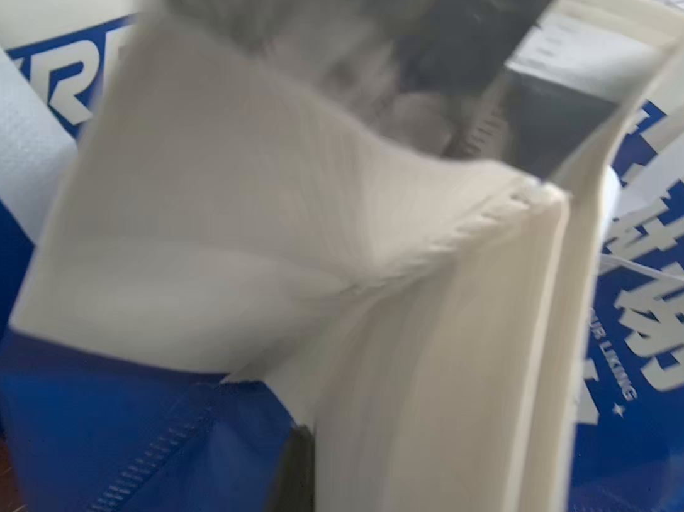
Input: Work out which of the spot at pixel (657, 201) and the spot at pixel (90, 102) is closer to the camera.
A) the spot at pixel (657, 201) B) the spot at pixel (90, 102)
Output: B
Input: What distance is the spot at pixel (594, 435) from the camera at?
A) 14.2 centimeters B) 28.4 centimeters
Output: B
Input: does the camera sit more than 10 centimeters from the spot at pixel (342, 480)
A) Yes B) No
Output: B
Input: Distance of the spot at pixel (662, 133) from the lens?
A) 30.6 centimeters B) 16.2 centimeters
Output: A
